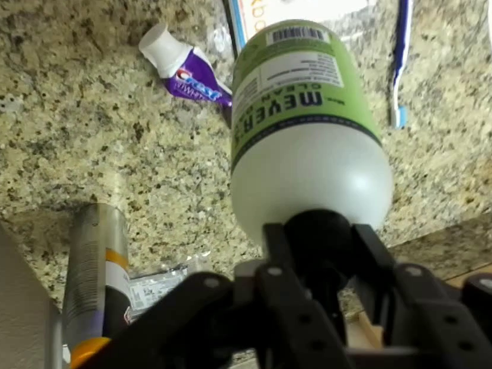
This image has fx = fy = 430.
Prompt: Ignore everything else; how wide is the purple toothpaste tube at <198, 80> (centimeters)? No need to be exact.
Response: Looks like 4 cm.

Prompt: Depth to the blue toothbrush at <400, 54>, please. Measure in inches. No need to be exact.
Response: The camera is 17 in from the blue toothbrush at <400, 54>.

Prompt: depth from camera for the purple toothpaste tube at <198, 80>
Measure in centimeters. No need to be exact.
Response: Close to 37 cm.

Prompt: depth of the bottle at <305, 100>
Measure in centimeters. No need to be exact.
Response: I'd say 17 cm.

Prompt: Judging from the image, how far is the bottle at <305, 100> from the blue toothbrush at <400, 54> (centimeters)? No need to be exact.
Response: It comes to 30 cm.

